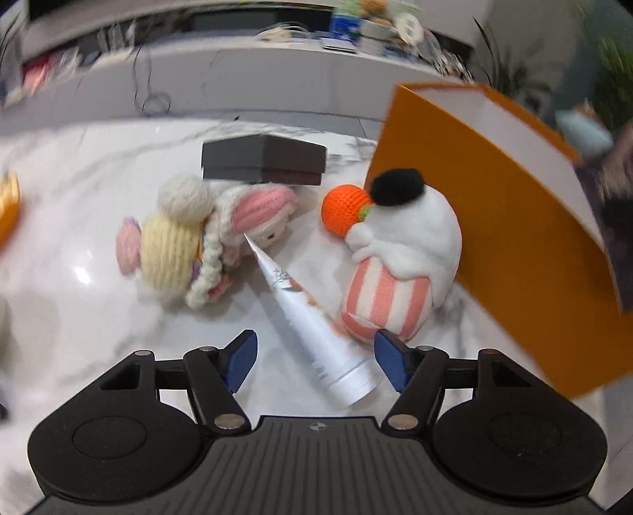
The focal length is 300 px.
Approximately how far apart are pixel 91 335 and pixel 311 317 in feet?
0.53

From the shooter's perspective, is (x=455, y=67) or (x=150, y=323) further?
(x=455, y=67)

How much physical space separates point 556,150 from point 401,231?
287 millimetres

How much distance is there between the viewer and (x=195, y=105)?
1.05 meters

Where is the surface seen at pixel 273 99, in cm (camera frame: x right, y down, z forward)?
(-18.3, -69.0, 108.7)

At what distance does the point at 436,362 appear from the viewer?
9.1 centimetres

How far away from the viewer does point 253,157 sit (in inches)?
7.02

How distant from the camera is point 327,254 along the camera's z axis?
23.3cm

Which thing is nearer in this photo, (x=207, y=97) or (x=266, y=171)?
(x=266, y=171)

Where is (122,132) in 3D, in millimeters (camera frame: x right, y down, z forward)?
(-264, -181, 308)

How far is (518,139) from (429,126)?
0.21 m

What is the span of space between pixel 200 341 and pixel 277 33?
128.3cm

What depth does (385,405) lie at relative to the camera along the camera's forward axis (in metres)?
0.17

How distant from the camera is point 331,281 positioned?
21.8cm

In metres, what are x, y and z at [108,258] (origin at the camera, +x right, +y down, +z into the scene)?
(-0.171, -0.006, 0.199)

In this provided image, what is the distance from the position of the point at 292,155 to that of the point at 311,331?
12.1cm

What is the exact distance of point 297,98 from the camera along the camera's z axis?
3.600 ft

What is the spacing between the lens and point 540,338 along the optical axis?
0.593ft

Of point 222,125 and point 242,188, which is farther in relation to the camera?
point 222,125

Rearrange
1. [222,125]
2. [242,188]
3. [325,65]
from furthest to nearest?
[325,65]
[222,125]
[242,188]

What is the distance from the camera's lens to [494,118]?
29.8 centimetres

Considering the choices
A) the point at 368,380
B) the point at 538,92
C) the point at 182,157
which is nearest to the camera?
the point at 368,380

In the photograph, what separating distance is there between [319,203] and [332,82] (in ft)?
3.45
